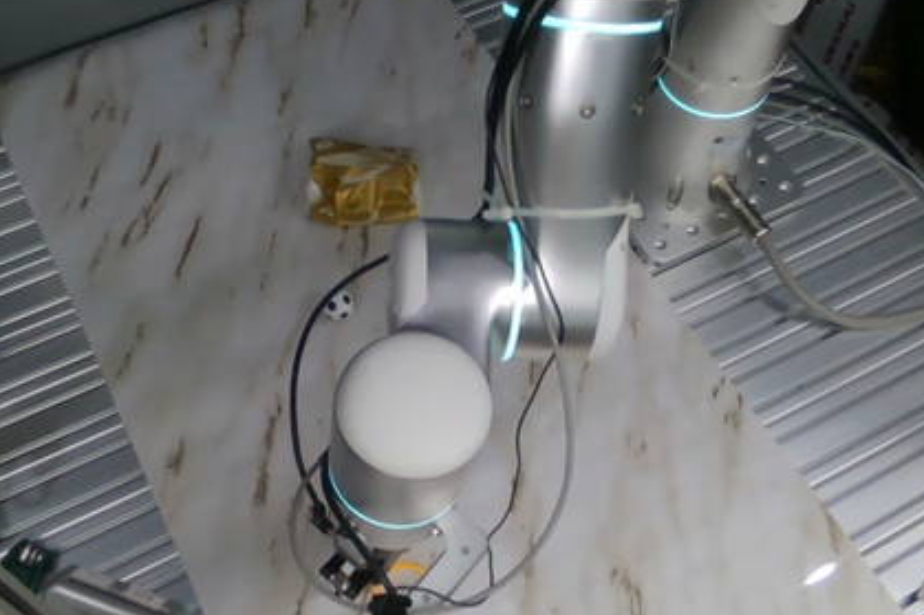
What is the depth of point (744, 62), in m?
1.02
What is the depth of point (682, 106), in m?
1.09
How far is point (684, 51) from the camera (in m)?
1.04
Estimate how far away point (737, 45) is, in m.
1.00
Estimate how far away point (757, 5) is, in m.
0.95
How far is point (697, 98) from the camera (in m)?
1.07
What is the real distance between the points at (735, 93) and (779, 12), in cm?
11.1
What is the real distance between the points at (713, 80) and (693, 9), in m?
0.08
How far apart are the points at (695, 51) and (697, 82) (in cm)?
3.8
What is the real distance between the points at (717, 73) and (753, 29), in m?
0.07
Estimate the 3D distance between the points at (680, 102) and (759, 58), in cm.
9.9
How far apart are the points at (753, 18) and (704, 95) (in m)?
0.11
